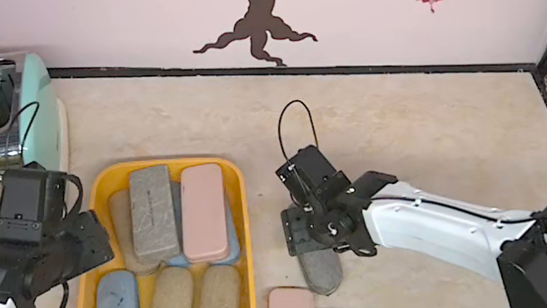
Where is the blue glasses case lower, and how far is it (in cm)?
(178, 260), 92.0 cm
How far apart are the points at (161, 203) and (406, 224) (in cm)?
44.0
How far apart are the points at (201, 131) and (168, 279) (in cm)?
31.8
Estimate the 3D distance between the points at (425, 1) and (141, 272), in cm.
74.3
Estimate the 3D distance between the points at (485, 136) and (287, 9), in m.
0.45
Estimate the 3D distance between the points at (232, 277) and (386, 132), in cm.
43.0
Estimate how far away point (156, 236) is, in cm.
91.4
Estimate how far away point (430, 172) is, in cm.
107.8
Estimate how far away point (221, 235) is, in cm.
91.8
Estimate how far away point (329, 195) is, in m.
0.74
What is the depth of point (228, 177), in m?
1.00
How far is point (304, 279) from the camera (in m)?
0.94
